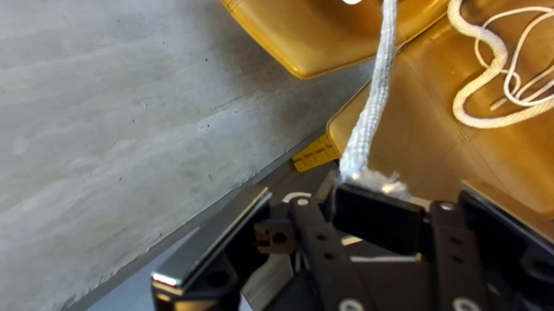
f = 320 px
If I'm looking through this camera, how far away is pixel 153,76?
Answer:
Approx. 58 cm.
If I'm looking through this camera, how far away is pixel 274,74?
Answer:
Approx. 77 cm.
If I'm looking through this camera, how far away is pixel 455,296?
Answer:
Approx. 7 cm.
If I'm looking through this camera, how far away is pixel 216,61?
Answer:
Approx. 68 cm.
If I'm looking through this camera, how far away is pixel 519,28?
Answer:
Approx. 52 cm.
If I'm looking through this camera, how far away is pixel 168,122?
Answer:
Approx. 57 cm.
